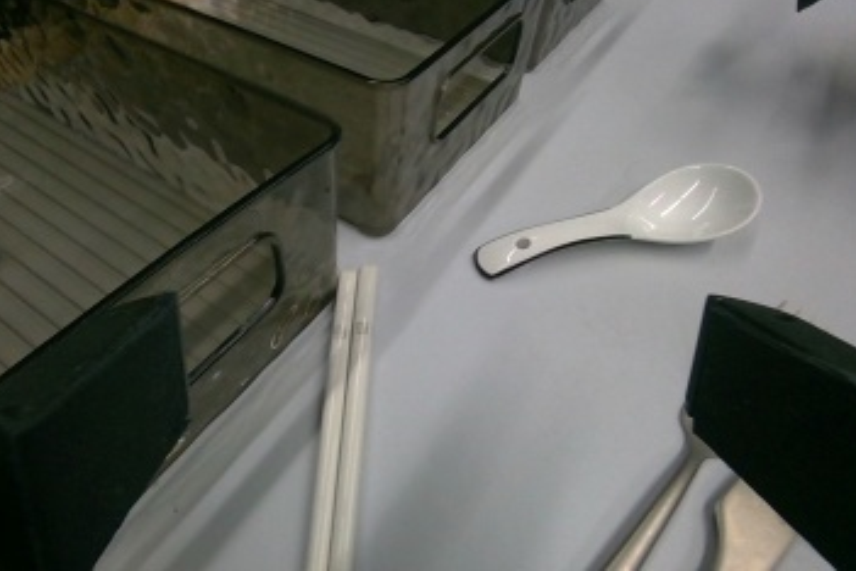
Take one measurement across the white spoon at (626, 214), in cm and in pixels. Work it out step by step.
Actual size ≈ 12.0 cm
Edge pixels: (499, 237), (758, 192)
Size in pixels = √((758 - 499)² + (237 - 192)²) = 263 px
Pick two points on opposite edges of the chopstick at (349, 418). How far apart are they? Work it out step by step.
Actual size ≈ 1.4 cm
Edge pixels: (323, 416), (365, 420)
Size in pixels = √((365 - 323)² + (420 - 416)²) = 42 px
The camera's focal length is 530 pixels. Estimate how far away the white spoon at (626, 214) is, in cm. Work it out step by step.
Distance = focal length · actual size / size in pixels = 530 · 12.0 / 263 = 24.2 cm
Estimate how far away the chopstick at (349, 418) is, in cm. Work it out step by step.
Distance = focal length · actual size / size in pixels = 530 · 1.4 / 42 = 17.7 cm
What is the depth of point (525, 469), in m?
0.17
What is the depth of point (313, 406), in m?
0.19
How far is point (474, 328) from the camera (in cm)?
21.0
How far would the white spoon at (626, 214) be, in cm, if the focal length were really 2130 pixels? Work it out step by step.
Distance = focal length · actual size / size in pixels = 2130 · 12.0 / 263 = 97.2 cm
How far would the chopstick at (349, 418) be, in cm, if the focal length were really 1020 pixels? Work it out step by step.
Distance = focal length · actual size / size in pixels = 1020 · 1.4 / 42 = 34.0 cm
